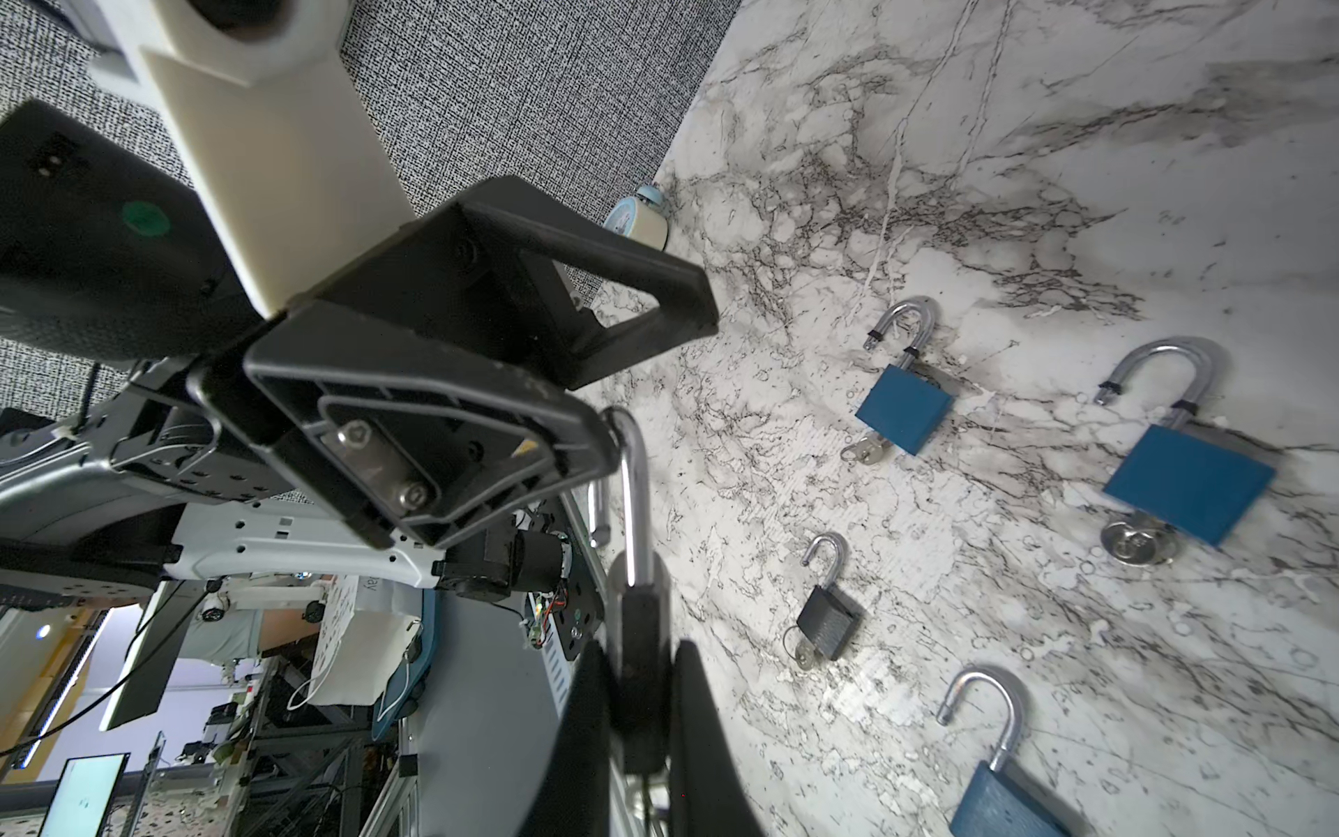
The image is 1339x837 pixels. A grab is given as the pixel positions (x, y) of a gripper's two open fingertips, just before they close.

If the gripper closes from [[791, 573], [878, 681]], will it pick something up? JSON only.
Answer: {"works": true}

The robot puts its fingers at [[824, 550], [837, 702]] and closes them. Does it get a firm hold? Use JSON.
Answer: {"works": true}

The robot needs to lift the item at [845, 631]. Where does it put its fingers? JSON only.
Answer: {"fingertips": [[800, 591], [865, 657]]}

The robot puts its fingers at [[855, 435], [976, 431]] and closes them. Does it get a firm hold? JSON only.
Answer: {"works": false, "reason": "slips"}

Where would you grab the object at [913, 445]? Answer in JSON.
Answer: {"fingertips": [[865, 388], [956, 440]]}

